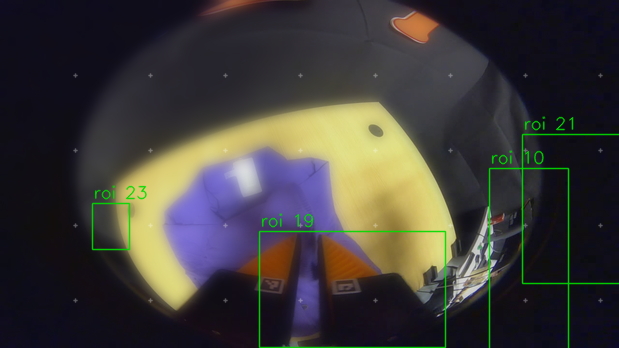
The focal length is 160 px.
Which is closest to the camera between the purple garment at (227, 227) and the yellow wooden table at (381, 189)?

The purple garment

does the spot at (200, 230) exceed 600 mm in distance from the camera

No

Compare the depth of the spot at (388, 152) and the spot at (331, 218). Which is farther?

The spot at (388, 152)

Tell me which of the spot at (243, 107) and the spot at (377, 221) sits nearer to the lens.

The spot at (243, 107)

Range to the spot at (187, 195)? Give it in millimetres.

310 mm

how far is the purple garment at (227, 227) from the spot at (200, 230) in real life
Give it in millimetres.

91 mm

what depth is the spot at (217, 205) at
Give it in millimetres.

318 mm

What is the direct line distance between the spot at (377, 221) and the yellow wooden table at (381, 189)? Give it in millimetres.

108 mm

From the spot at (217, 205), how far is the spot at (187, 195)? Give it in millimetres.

105 mm

